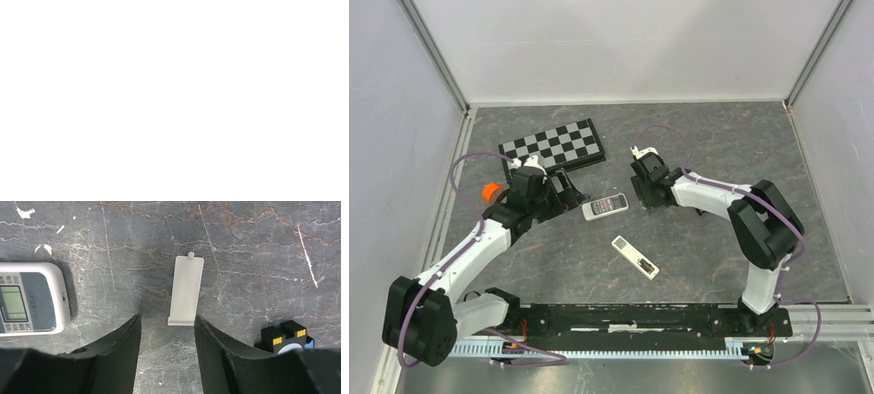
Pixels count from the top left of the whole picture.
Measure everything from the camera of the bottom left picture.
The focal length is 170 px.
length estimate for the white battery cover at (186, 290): 0.067 m
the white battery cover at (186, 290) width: 0.024 m
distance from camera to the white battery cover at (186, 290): 0.152 m
